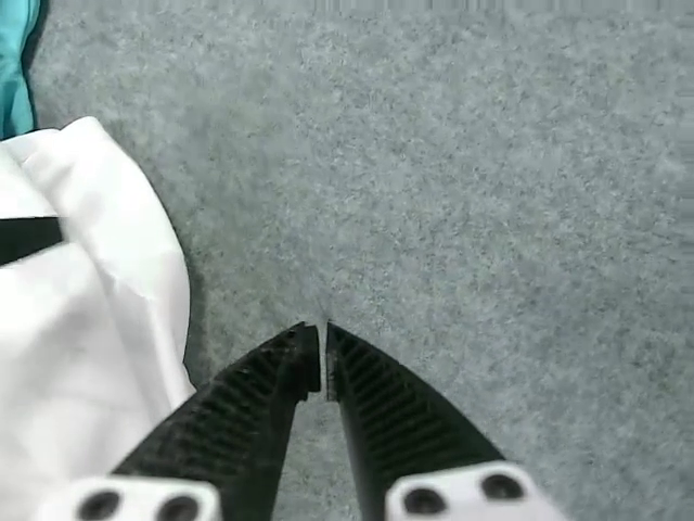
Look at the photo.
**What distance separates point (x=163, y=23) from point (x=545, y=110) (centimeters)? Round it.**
The distance separating point (x=163, y=23) and point (x=545, y=110) is roughly 23 cm.

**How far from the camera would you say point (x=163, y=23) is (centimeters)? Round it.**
From the lens, point (x=163, y=23) is about 29 cm away.

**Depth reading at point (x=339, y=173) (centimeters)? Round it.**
Point (x=339, y=173) is at a depth of 28 cm.

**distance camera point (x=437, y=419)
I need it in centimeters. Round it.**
From the viewpoint of this photo, point (x=437, y=419) is 9 cm away.

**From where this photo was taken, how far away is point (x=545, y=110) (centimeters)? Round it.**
Point (x=545, y=110) has a depth from the camera of 28 cm.

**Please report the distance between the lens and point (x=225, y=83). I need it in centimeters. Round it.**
The depth of point (x=225, y=83) is 29 cm.

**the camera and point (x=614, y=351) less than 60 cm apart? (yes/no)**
Yes

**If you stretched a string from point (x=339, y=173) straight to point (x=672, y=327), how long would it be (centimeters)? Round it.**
In the real scene, point (x=339, y=173) and point (x=672, y=327) are separated by 20 cm, point to point.

